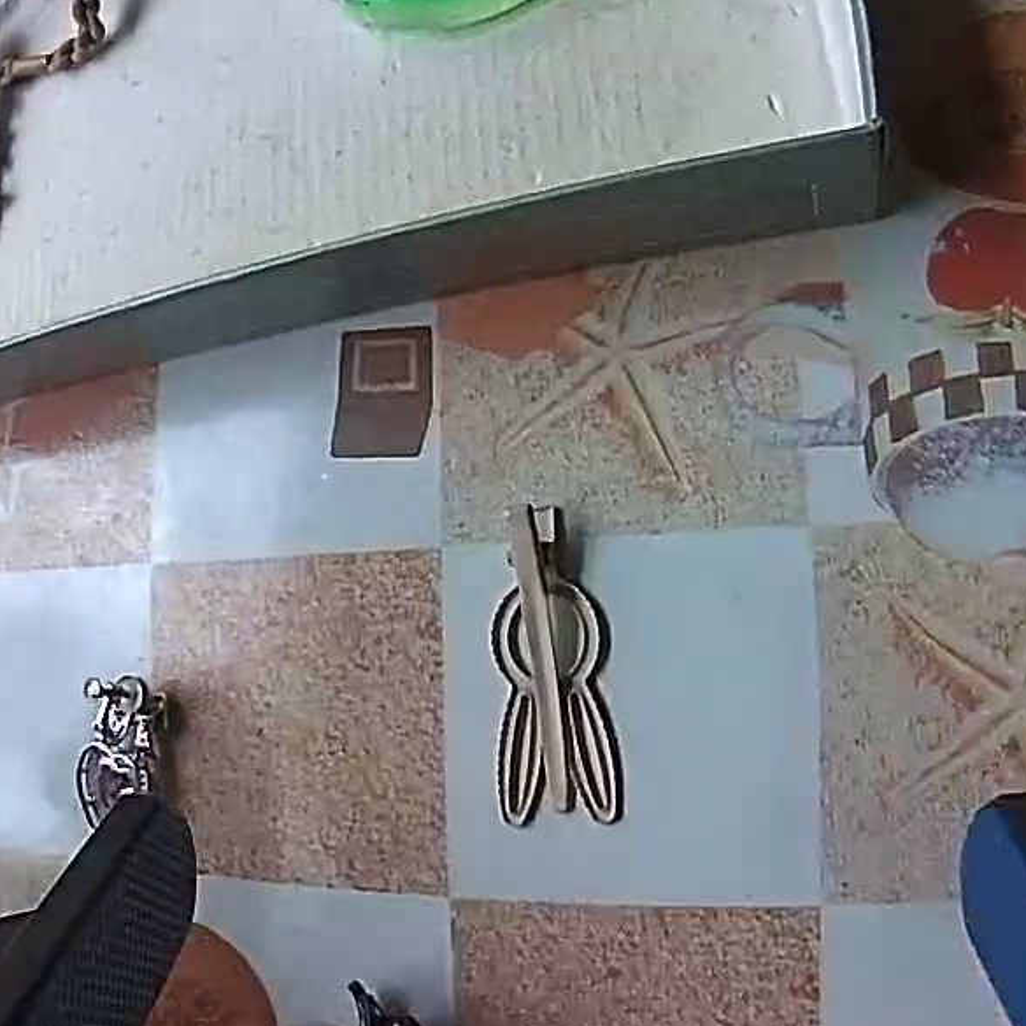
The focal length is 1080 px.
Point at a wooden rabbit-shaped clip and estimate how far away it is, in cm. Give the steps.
Position in the image: (558, 744)
Opposite edges: (552, 508), (561, 810)
Apparent size = sqrt((561 - 552)**2 + (810 - 508)**2) = 302 px
Real size ~ 5.3 cm
Distance from the camera = focal length * real size / apparent size = 1080 * 5.3 / 302 = 19.0 cm
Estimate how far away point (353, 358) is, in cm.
20.7
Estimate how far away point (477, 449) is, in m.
0.197
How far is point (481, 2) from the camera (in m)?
0.195
